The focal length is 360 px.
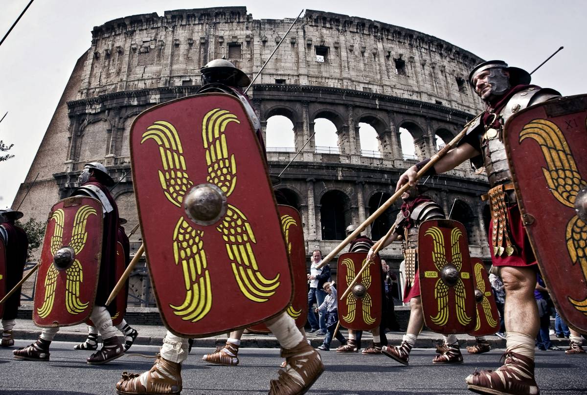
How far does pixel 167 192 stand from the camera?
1.57m

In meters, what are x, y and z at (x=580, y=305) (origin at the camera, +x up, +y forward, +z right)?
(-0.44, 1.48, 1.16)

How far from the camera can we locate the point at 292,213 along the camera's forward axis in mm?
3158

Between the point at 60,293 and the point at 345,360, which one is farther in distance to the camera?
the point at 345,360

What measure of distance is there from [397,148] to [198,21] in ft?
46.8

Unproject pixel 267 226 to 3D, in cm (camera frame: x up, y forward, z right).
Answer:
(-12, 153, -11)

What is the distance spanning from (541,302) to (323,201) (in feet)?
47.3

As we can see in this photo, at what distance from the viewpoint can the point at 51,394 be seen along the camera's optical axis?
187 centimetres

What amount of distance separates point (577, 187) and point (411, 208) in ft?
9.21

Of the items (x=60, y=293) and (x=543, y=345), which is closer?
(x=60, y=293)

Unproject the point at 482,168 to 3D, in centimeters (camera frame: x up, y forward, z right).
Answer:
(20, 255, 132)

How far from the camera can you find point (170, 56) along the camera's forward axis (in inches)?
840

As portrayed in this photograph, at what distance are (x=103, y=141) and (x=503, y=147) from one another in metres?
21.7

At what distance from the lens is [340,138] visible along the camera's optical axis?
20.8m

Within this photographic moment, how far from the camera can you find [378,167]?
19250mm

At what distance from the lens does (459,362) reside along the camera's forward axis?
152 inches

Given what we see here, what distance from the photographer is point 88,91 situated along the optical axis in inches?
852

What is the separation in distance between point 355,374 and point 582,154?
7.12ft

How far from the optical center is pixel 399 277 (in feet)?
56.6

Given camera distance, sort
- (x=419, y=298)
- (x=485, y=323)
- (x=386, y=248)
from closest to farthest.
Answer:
(x=419, y=298)
(x=485, y=323)
(x=386, y=248)

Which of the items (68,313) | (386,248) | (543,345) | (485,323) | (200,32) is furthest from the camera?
(200,32)

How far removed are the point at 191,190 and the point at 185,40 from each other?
75.9ft

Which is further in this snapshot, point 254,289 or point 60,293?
point 60,293
